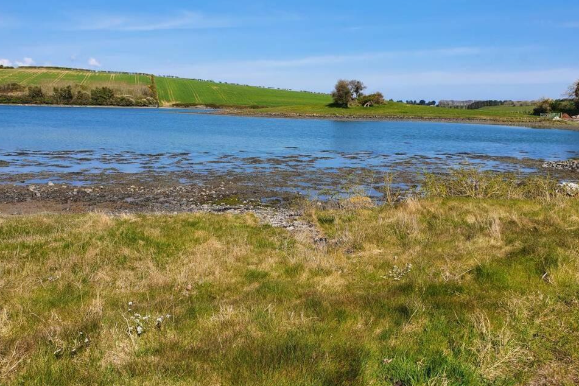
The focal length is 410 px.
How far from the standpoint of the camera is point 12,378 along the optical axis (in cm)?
419

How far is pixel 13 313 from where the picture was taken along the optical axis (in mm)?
6067

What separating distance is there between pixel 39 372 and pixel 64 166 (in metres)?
28.3

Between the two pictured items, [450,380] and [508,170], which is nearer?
[450,380]

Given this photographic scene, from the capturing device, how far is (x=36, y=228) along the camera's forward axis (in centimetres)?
1128

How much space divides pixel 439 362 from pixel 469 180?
16.9m

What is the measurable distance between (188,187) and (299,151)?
64.9 feet

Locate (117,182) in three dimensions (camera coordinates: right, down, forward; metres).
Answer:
(-10.19, -0.63, 24.22)

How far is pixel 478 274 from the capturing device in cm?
770

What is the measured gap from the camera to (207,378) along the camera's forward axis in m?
4.31

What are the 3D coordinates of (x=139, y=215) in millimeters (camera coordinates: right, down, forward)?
(-5228, 798, 14292)

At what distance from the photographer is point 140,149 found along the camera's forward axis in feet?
131

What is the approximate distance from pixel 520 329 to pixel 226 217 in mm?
9971

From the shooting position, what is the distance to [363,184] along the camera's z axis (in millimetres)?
25868

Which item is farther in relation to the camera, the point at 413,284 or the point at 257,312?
the point at 413,284

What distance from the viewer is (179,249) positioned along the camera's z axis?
9911mm

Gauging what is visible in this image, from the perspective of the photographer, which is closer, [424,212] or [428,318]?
[428,318]

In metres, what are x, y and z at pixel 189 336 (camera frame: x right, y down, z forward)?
(-1.30, 1.85, 5.28)

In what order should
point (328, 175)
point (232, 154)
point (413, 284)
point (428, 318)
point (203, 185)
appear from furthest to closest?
point (232, 154), point (328, 175), point (203, 185), point (413, 284), point (428, 318)

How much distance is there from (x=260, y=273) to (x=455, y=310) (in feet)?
12.3

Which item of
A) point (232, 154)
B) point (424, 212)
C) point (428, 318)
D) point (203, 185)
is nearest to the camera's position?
point (428, 318)

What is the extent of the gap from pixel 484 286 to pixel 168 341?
5.35 meters

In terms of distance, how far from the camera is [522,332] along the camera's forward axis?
559cm
